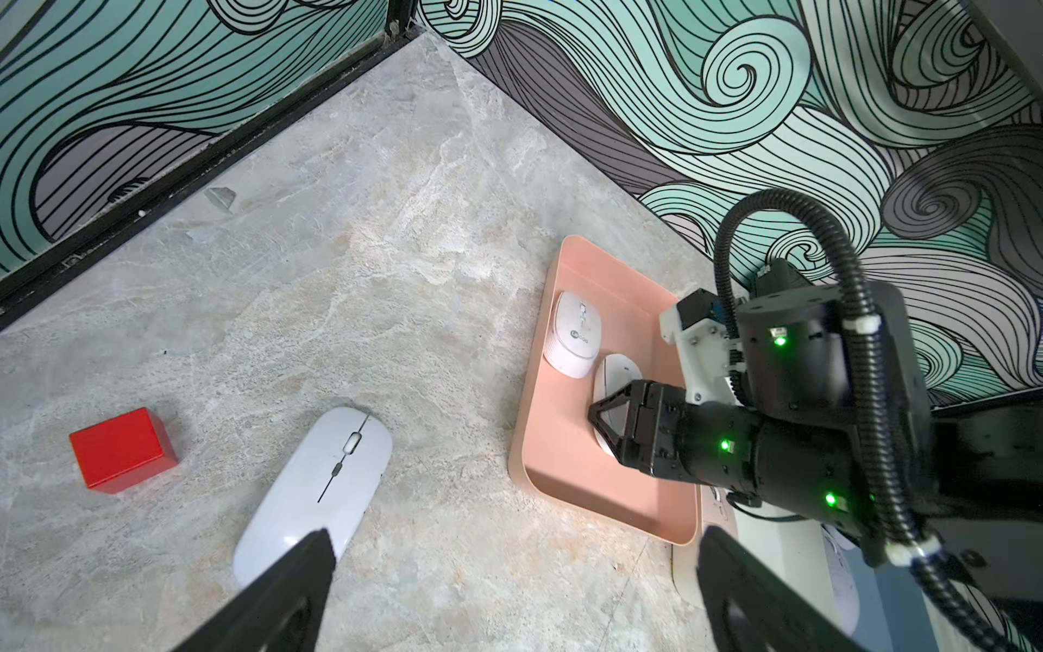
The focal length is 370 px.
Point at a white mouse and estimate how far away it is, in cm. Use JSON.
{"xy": [320, 494], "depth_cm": 22.6}
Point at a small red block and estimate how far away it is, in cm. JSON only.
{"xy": [125, 451], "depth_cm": 19.2}
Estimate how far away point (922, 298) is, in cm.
60.3
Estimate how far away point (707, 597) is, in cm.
9.0
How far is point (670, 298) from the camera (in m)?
0.458
